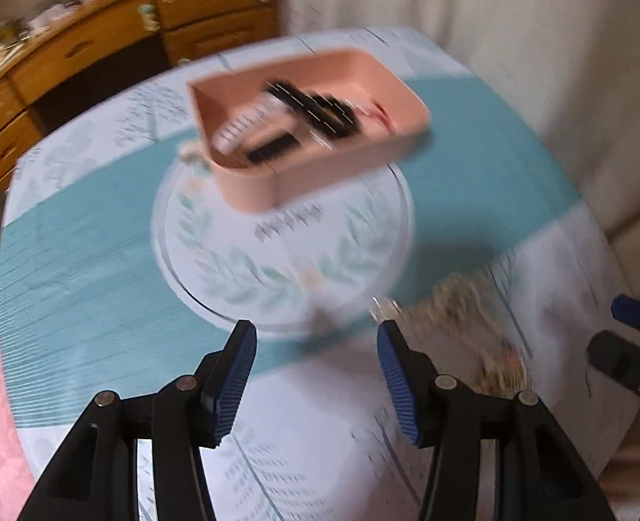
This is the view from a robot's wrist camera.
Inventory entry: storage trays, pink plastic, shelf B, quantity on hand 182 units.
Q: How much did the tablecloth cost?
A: Can't tell from the photo.
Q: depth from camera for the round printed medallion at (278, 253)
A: 8 in.
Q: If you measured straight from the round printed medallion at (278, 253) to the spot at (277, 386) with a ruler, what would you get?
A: 4 in.
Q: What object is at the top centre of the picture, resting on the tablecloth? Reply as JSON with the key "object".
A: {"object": "pink tray"}
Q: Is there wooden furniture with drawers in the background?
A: Yes, at the upper left.
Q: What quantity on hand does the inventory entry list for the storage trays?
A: The entry lists 182 units on hand.
